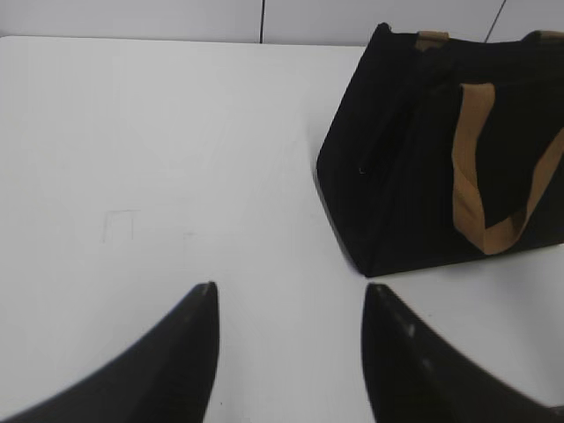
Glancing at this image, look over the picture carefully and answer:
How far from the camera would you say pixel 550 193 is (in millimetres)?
383

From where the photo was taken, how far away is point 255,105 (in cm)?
58.3

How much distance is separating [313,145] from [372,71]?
0.183m

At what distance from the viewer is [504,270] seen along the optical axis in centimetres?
43.1

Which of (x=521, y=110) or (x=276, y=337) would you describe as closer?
(x=521, y=110)

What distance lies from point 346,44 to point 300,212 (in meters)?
0.340

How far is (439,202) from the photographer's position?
0.361 meters

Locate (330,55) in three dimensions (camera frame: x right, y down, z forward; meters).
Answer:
(0.073, -0.227, 0.687)

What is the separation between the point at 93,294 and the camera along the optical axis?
1.280 feet

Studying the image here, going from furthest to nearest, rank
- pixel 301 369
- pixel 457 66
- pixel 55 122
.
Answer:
1. pixel 55 122
2. pixel 301 369
3. pixel 457 66

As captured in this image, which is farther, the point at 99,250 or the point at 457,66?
the point at 99,250

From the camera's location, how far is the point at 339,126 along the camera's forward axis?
0.424 meters

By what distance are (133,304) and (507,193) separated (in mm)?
336

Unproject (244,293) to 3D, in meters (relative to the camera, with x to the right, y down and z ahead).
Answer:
(-0.037, 0.087, 0.398)

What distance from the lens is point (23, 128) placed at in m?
0.514

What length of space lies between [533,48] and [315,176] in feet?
0.817

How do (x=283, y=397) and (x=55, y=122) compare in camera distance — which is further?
(x=55, y=122)

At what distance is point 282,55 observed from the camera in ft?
2.212

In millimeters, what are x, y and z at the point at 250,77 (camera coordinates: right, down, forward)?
(-49, -175, 626)

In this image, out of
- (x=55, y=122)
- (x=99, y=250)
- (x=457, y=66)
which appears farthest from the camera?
(x=55, y=122)

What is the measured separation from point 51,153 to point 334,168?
12.56 inches

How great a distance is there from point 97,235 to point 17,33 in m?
0.398

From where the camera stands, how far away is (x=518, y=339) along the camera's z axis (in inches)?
15.07
